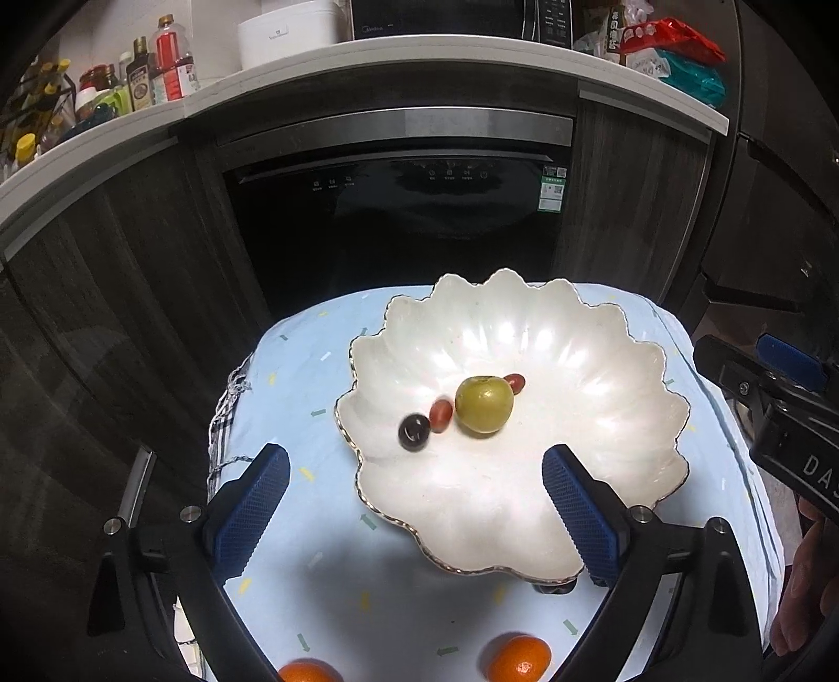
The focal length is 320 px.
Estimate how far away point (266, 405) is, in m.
0.290
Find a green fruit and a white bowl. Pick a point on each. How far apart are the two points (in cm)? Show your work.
Green fruit: pixel (482, 398), depth ≈ 23.7 cm
White bowl: pixel (473, 500), depth ≈ 21.9 cm
Gap in the image plane ≈ 7.5 cm
Depth gap = 23.7 - 21.9 = 1.8 cm
Total distance = √(gap in the image plane² + depth gap²) = √(7.5² + 1.8²) = 7.7 cm
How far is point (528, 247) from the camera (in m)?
0.530
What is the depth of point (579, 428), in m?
0.253
